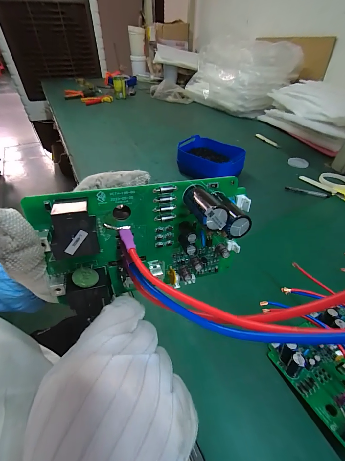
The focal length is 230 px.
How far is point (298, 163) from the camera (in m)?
0.801
